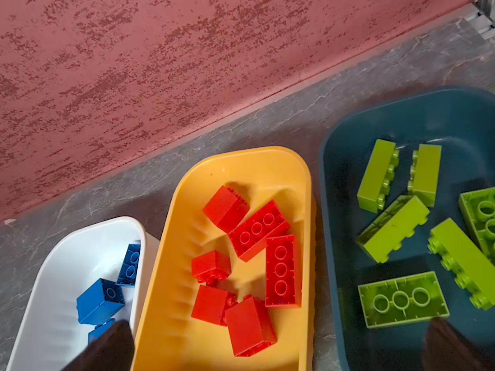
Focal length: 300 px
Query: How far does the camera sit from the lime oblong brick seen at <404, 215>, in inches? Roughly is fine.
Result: 10 inches.
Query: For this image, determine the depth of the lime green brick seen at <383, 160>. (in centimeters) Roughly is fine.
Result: 30 centimeters.
